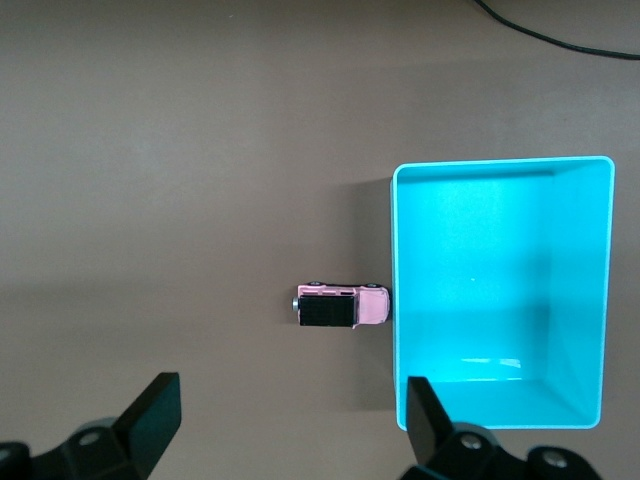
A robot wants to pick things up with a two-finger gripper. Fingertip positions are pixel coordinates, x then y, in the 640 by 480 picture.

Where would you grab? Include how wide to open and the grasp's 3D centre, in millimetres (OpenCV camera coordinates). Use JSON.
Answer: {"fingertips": [[337, 275], [349, 331]], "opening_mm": 81, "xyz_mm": [29, 85, 533]}

